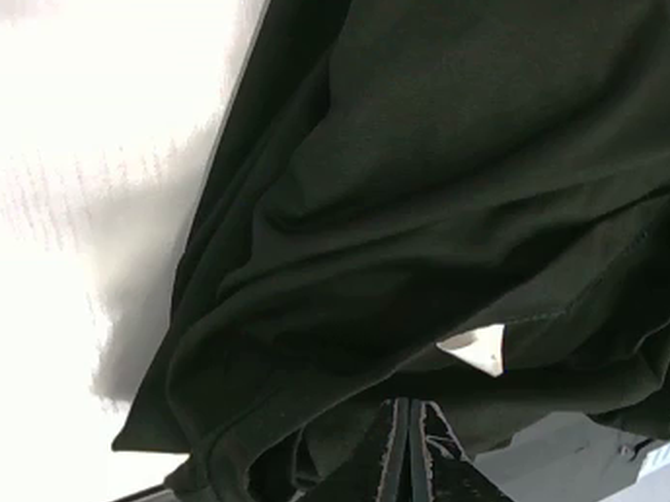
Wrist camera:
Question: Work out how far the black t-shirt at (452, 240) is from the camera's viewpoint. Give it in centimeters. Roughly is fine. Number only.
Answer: 22

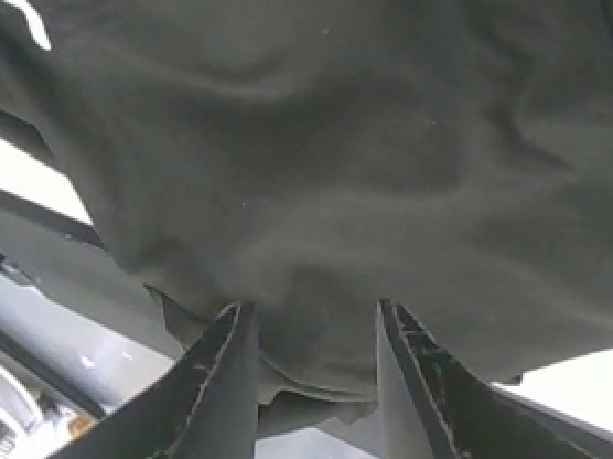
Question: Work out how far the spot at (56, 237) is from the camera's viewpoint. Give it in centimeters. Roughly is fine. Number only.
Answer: 46

